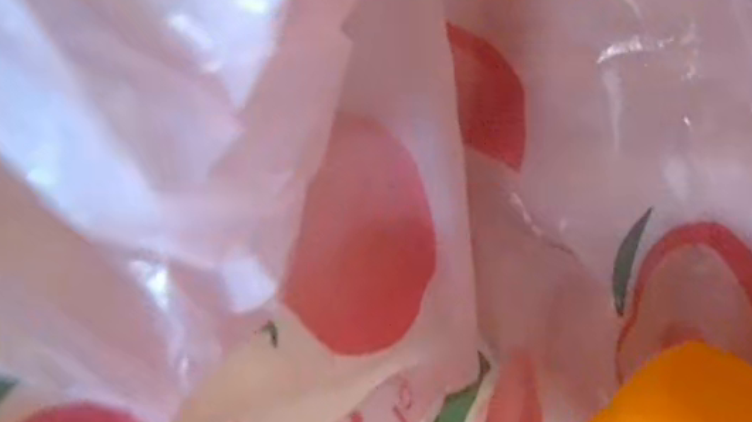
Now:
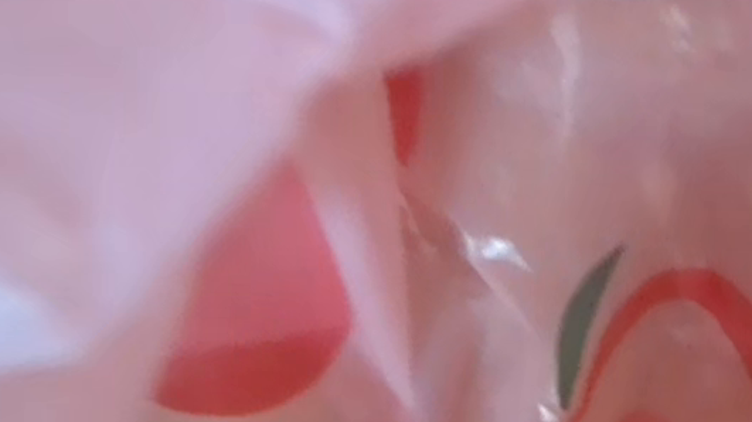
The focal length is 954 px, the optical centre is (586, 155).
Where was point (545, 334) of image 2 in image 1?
[606, 269]
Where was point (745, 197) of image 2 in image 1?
[732, 173]
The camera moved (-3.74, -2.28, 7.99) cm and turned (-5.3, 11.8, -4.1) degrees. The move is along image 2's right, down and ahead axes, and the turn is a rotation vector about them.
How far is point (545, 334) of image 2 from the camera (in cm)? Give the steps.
Same point in image 1: (606, 269)
Lens distortion: small, but non-square pixels can throw off triangulation
Estimated depth ~ 15.8 cm
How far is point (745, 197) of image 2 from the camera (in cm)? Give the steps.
Same point in image 1: (732, 173)
Lens distortion: small
Without the rotation = (732, 173) rotated by (5.3, -11.8, 4.1) degrees = (536, 88)
Parallax in x = 536 - 745 = -209 px
Pixels from centre = 536 - 586 = -50 px
Depth = (focal length * move right - pixels from centre * move ahead) / parallax = (954 * (-3.74) - (-50) * 7.99) / (-209) = (-3567.96 - (-399.5)) / (-209) = -3168.46 / (-209) = 15.2 cm
